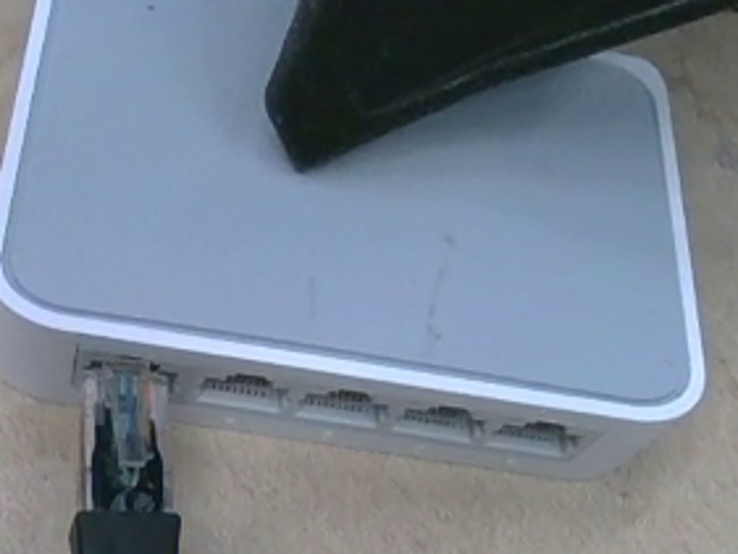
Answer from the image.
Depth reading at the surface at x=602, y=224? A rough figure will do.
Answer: 18 cm
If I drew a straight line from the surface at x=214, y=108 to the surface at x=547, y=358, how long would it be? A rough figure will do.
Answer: 6 cm
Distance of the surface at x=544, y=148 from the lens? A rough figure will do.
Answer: 18 cm
